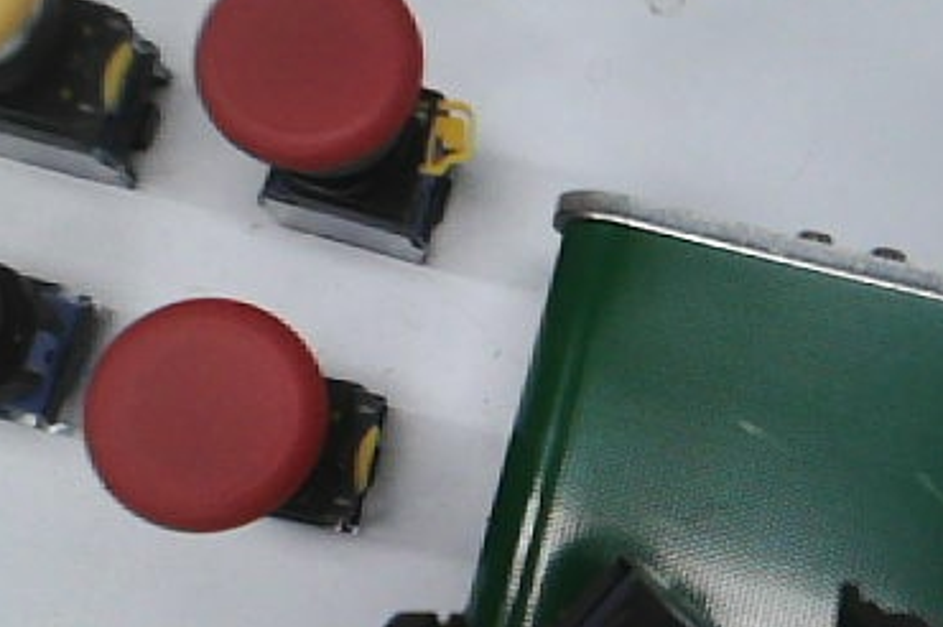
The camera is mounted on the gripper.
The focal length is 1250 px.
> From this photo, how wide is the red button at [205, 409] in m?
0.037
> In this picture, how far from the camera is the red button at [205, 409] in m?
0.202
